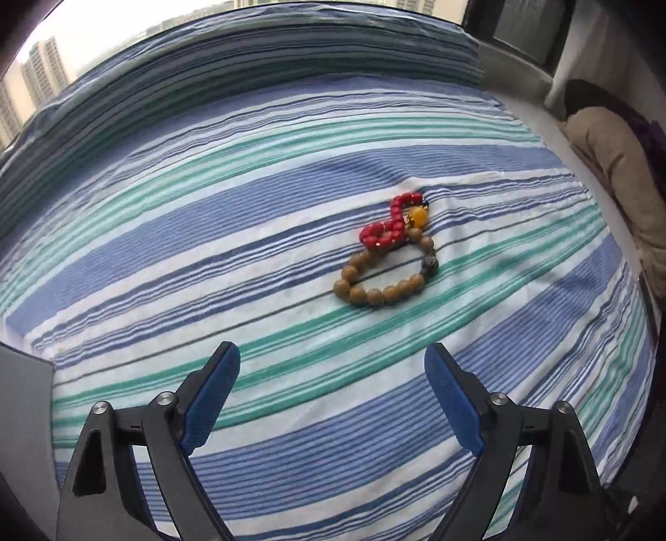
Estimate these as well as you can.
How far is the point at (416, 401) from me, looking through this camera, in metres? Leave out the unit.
0.14

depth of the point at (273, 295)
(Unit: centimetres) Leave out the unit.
17

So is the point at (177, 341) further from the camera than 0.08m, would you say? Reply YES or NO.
YES

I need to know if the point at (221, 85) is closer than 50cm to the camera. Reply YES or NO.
YES

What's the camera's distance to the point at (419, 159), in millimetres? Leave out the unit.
235

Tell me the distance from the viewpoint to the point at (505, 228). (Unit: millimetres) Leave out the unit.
206

